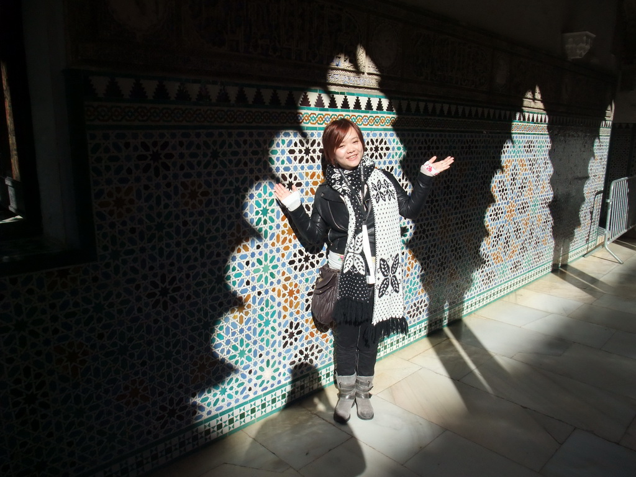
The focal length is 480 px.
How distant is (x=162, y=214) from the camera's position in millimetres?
1843

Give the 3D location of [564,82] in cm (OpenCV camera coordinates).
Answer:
(235, -149, 461)

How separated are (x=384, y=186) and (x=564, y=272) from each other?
3.65 metres

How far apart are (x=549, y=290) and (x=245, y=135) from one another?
3.56 m

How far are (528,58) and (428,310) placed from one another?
228 centimetres

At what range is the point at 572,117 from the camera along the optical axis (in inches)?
193

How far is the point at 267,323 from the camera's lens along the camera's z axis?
2309 millimetres

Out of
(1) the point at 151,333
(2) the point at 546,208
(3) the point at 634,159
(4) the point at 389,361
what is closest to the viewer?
(1) the point at 151,333

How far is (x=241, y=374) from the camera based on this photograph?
7.36 ft

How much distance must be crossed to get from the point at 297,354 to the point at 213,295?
0.65 meters

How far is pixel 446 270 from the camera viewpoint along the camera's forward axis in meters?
3.49

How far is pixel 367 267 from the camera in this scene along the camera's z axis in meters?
2.22

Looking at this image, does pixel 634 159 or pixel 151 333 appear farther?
pixel 634 159

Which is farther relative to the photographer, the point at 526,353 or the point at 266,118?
the point at 526,353

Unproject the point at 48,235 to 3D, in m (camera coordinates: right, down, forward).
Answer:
(-1.00, -0.01, 1.79)

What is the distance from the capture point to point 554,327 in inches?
141

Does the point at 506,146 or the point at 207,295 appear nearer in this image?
the point at 207,295

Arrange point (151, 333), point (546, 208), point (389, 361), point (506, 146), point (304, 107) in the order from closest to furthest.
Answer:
point (151, 333) → point (304, 107) → point (389, 361) → point (506, 146) → point (546, 208)

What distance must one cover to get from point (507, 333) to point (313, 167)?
203 centimetres

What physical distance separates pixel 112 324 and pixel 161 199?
19.4 inches

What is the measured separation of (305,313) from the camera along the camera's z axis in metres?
2.49

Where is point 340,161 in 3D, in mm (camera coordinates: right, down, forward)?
(104, -352, 2221)

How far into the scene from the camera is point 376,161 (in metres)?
2.73
